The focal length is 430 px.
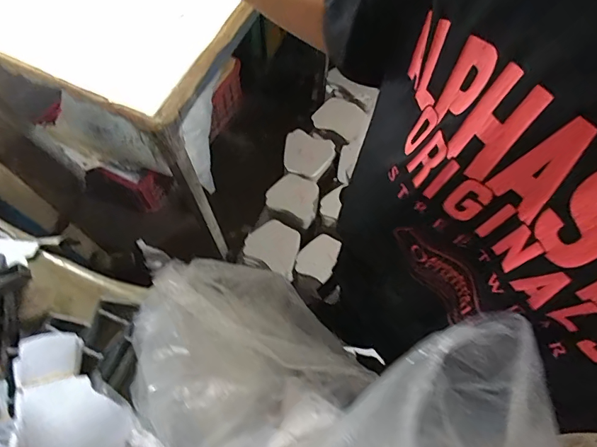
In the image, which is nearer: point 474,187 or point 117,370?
point 474,187

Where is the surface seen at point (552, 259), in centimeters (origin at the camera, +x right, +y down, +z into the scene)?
(13.9, 2.0, 23.6)

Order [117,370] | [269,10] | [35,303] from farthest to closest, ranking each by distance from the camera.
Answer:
[35,303]
[117,370]
[269,10]

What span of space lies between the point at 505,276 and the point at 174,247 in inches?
56.50

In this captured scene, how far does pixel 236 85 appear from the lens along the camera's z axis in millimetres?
1642

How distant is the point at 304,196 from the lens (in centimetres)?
131.5

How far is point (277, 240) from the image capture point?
4.172 feet

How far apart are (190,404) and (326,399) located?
0.153 metres

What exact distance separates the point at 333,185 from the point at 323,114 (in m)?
0.236

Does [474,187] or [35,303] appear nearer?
[474,187]

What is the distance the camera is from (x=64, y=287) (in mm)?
650

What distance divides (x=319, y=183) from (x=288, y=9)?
0.877 meters

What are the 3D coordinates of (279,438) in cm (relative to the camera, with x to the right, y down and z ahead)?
(-2.2, 24.4, 48.8)

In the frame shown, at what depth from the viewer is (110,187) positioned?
1.533 m

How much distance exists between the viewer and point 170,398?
469 millimetres

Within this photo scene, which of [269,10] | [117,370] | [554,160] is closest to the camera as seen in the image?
[554,160]

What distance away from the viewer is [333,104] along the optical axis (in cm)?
140.9

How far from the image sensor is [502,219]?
264 mm

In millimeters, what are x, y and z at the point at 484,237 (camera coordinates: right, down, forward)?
(122, 9, 284)

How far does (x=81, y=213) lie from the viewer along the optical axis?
1462mm

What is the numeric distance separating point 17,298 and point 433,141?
61.7 cm

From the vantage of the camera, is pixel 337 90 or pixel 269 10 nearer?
pixel 269 10

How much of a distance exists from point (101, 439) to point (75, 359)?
3.82 inches
